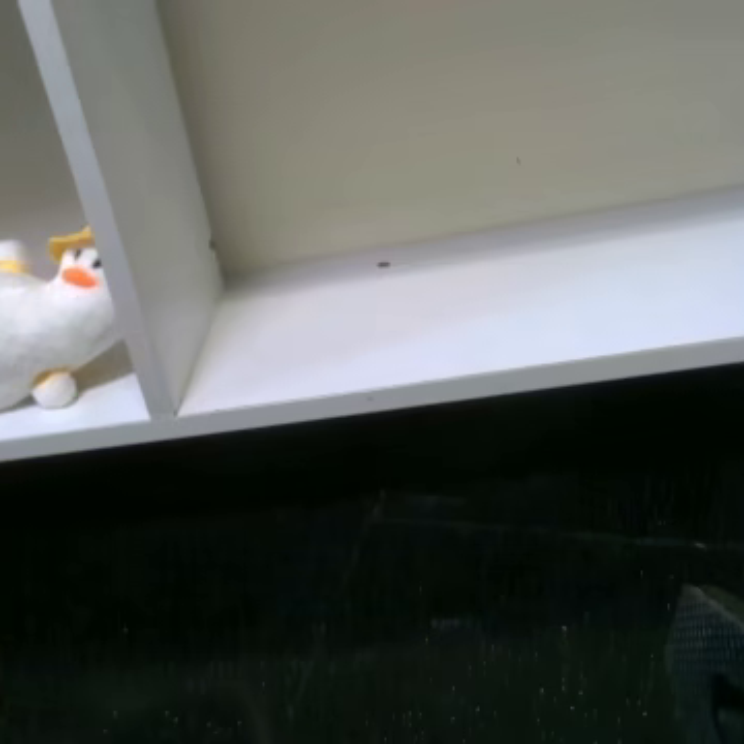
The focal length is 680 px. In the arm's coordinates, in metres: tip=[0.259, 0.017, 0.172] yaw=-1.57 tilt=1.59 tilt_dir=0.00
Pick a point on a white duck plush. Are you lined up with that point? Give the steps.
White duck plush: at (17, 329)
Going straight down, the gripper lands: below the image
Gap right in the image ≈ -0.144 m
Gap up in the image ≈ 0.239 m
Image right, in the arm's axes = (cos(yaw), sin(yaw)) = (cos(-1.57), sin(-1.57)) = (0.001, -1.000)
Image up, in the arm's axes = (-sin(yaw), cos(yaw)) = (1.000, 0.001)
Move = gap right × image right + gap up × image up = -0.144 × (0.001, -1.000) + 0.239 × (1.000, 0.001) = (0.239, 0.144) m
New position = tip + move = (0.259, 0.017) + (0.239, 0.144) = (0.498, 0.161) m
Distance to move = √(0.239² + 0.144²) = 0.279 m
Lined up (within 0.02 m)? 0.279 ≥ 0.02, so no
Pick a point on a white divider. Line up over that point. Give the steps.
White divider: at (96, 38)
Going straight down, the gripper lands: below the image
Gap right in the image ≈ -0.065 m
Gap up in the image ≈ 0.254 m
Image right, in the arm's axes = (cos(yaw), sin(yaw)) = (cos(-1.57), sin(-1.57)) = (0.001, -1.000)
Image up, in the arm's axes = (-sin(yaw), cos(yaw)) = (1.000, 0.001)
Move = gap right × image right + gap up × image up = -0.065 × (0.001, -1.000) + 0.254 × (1.000, 0.001) = (0.254, 0.065) m
New position = tip + move = (0.259, 0.017) + (0.254, 0.065) = (0.513, 0.082) m
Distance to move = √(0.254² + 0.065²) = 0.262 m
Lined up already (within 0.02 m)? 0.262 ≥ 0.02, so no
